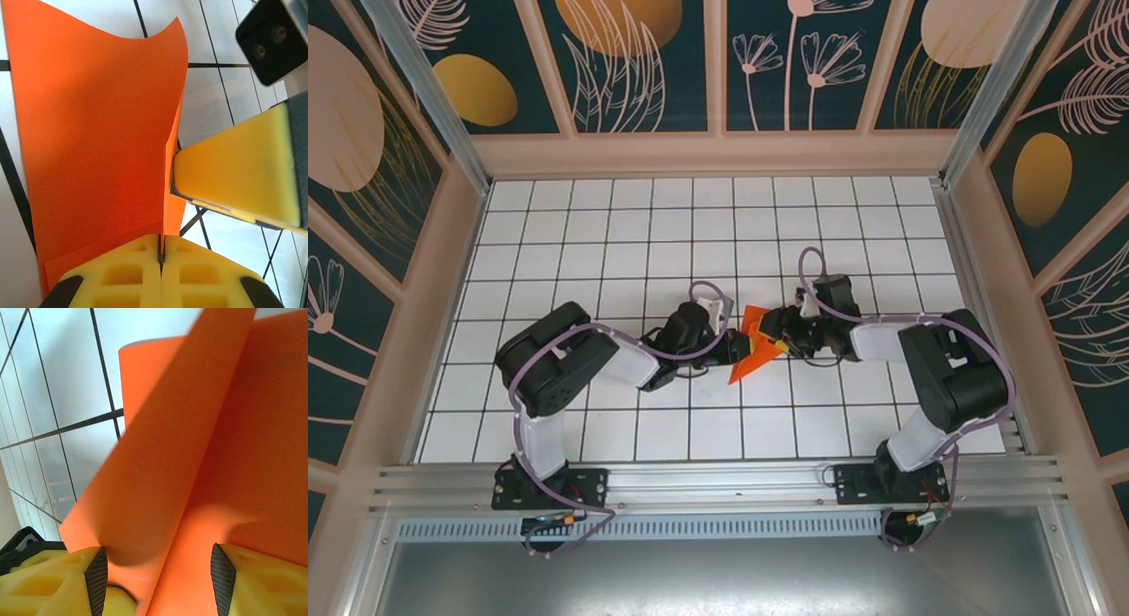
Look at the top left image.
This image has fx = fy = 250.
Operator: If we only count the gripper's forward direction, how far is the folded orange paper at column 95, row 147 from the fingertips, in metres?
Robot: ~0.029 m
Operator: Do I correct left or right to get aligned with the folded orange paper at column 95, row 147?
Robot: left
